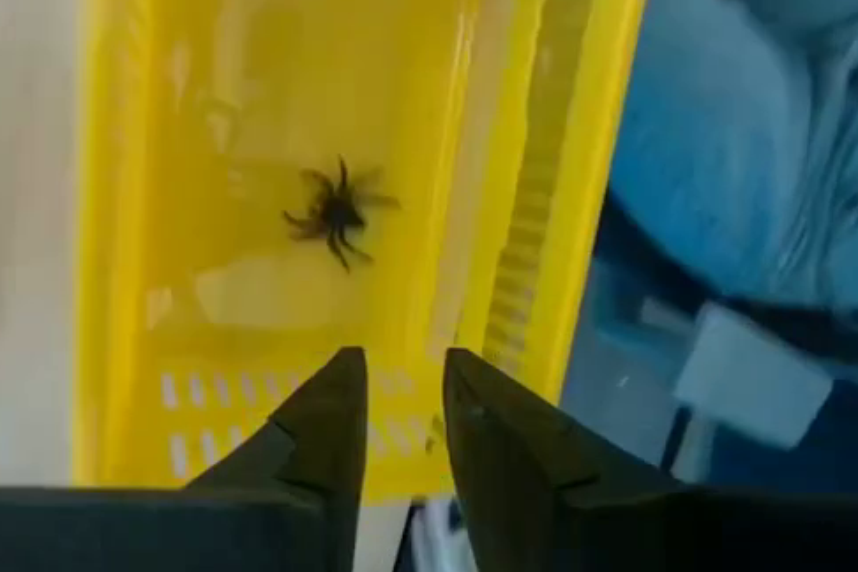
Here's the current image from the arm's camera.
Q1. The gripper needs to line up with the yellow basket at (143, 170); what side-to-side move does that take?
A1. 6.5 centimetres left, approximately.

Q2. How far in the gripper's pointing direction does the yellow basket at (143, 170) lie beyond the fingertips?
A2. 5.0 centimetres in the pointing direction.

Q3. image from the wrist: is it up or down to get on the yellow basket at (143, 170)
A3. Go up.

